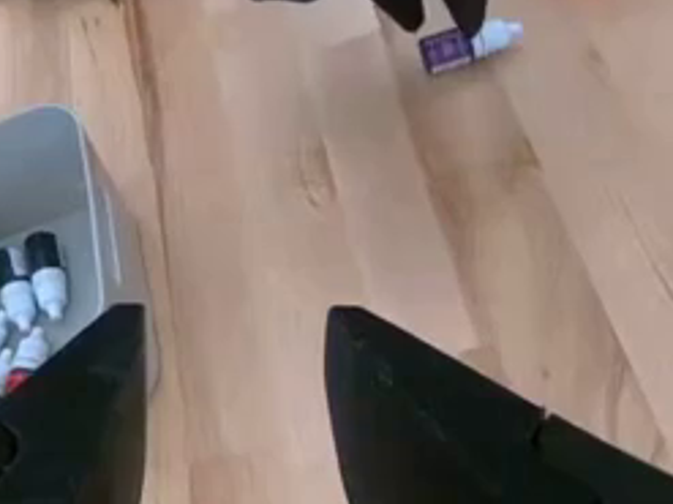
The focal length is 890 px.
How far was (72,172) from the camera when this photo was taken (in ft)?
1.43

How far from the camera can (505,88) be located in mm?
455

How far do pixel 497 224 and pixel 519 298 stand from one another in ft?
0.12

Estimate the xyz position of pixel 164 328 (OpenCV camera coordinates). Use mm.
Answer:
(-85, 37, 428)

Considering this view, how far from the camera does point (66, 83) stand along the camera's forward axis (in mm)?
526

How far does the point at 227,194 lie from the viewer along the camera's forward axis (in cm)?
45.9

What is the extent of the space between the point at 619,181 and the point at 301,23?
0.20 m

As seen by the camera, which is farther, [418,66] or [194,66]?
[194,66]

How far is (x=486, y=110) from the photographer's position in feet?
1.48

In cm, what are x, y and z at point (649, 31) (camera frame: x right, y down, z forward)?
(14.7, -10.7, 45.4)

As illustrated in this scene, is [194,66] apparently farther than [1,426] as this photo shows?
Yes

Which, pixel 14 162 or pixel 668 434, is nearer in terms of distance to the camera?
pixel 668 434

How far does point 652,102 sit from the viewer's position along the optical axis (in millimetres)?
434

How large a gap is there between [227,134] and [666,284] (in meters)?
0.22

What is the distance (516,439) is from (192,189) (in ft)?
1.33

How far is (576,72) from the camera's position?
451 millimetres

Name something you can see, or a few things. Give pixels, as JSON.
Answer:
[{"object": "grey bin", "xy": [72, 192]}]

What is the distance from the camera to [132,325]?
9.8cm
